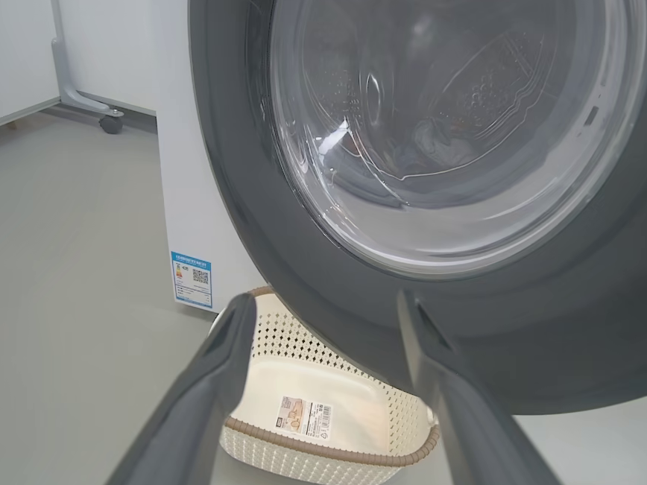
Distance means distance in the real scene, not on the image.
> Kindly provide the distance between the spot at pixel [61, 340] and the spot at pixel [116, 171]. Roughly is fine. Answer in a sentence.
That's roughly 49 cm.
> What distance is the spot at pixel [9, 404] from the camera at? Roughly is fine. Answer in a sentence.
The camera is 45 cm from the spot at pixel [9, 404].
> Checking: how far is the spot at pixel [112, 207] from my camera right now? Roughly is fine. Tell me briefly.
80 cm, roughly.
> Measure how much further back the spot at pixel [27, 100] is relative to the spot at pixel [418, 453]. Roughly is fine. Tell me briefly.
Looks like 54 cm.
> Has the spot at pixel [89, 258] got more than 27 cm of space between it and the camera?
Yes.
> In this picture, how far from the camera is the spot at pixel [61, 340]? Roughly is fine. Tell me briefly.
Around 54 cm.
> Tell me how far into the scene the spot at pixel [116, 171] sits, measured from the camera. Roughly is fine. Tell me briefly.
Roughly 89 cm.
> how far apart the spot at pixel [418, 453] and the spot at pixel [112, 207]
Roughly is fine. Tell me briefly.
About 75 cm apart.
